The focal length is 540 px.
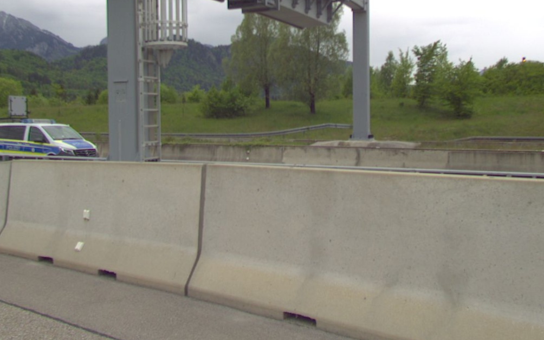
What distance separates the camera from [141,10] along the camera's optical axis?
29.7 feet

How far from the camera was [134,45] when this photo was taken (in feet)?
30.2

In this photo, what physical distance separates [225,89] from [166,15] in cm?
5025

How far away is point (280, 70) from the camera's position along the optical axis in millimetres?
50877

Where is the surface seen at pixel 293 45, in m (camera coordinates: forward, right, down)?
(49.34, 1.97, -11.25)

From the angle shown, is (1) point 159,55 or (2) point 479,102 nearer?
(1) point 159,55

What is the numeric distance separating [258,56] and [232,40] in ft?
15.4

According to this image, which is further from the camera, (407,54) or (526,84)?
(407,54)

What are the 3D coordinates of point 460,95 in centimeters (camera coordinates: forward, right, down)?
(4820, 1682, -653)

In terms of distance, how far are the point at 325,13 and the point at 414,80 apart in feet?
116

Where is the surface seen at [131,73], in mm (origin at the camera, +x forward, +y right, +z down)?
(9293, -2453, -1645)

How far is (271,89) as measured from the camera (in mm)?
55773

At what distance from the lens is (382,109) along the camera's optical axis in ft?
176

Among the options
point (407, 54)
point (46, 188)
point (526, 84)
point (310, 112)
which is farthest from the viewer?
point (407, 54)

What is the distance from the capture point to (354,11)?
73.4 ft

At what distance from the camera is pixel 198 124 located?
5315 cm

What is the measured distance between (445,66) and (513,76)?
14.3 metres

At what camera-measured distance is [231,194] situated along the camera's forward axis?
4778 millimetres

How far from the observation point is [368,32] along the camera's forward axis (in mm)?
22581

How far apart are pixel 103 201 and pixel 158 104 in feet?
13.1

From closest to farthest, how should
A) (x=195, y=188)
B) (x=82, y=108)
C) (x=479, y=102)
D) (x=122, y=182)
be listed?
1. (x=195, y=188)
2. (x=122, y=182)
3. (x=479, y=102)
4. (x=82, y=108)

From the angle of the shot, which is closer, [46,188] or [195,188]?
[195,188]

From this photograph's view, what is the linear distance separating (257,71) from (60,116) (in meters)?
26.7
